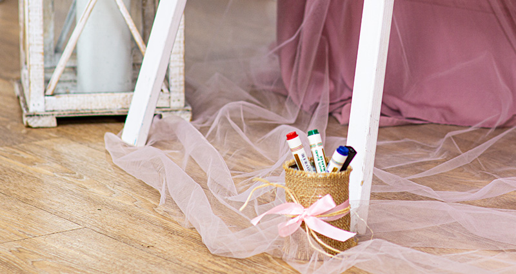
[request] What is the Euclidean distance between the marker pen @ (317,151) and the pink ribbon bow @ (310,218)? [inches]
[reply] 3.6 in.
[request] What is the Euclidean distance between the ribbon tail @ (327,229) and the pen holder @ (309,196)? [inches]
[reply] 1.9 in.
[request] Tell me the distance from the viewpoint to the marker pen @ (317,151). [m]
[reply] 1.009 m.
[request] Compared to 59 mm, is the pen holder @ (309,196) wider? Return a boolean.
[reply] True
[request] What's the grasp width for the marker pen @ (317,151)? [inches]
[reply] 0.6 in.
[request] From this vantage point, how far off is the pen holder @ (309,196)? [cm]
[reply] 98.5 cm.
